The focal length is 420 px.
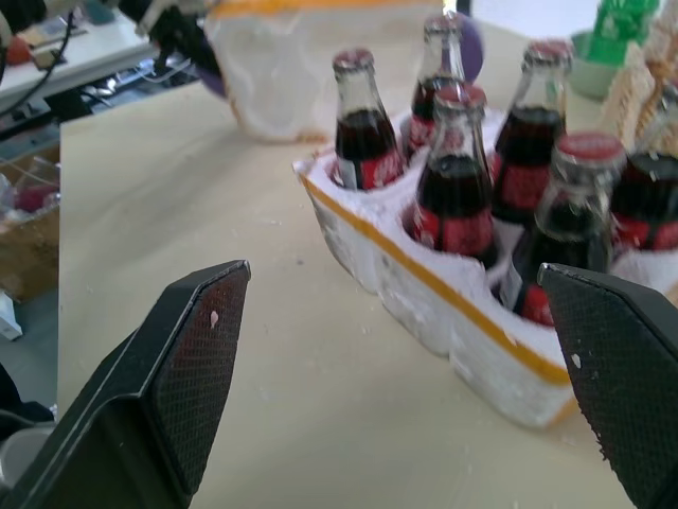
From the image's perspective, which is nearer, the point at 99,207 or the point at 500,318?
the point at 500,318

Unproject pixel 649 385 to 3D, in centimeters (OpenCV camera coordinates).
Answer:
(5.0, 2.1, 6.5)

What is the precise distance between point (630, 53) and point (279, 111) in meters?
0.375

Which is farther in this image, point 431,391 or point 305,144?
point 305,144

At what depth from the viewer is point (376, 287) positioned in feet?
1.108

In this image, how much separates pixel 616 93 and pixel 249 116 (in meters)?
0.399

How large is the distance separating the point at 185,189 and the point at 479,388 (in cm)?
42.7

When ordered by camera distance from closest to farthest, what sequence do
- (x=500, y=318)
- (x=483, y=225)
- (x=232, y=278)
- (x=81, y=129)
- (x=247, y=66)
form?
1. (x=232, y=278)
2. (x=500, y=318)
3. (x=483, y=225)
4. (x=247, y=66)
5. (x=81, y=129)

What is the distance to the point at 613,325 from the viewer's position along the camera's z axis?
74mm

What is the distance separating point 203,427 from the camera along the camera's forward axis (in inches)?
2.85

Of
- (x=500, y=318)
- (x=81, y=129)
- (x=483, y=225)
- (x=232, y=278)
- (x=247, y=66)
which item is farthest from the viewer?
(x=81, y=129)

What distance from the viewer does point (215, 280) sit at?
0.083m

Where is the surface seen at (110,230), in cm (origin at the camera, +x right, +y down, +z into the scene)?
(-26.8, -2.8, 49.4)

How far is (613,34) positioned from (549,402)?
516 mm

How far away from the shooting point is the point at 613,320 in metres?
0.074

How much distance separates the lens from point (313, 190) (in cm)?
33.1

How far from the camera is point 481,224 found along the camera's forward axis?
0.879 feet

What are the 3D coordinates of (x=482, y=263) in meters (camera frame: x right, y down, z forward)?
(0.098, 0.007, 0.278)

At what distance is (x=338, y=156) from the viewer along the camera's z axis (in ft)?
1.054

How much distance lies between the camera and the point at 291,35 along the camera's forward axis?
18.20 inches

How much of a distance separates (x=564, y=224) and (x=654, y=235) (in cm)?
9.0

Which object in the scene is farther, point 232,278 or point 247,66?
point 247,66
